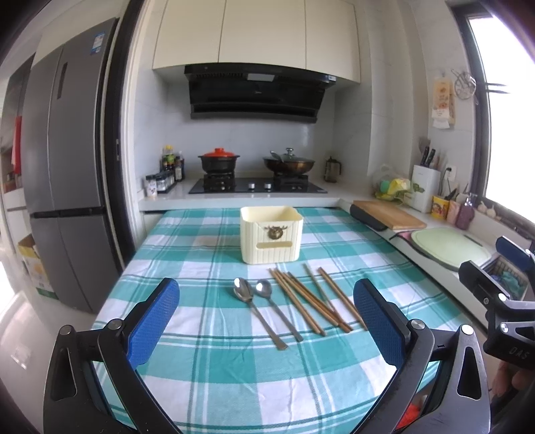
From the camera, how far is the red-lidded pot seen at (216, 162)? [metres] Looks like 1.080 metres.
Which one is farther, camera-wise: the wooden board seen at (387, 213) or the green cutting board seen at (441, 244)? That would be the wooden board.
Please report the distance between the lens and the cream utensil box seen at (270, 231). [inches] Close to 20.2 inches.
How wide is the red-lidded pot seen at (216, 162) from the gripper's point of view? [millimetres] Close to 199 millimetres.
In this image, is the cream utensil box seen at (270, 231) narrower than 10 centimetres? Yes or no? No.
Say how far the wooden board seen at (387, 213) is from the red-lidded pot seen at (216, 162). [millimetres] Roughly 893 millimetres in a straight line.
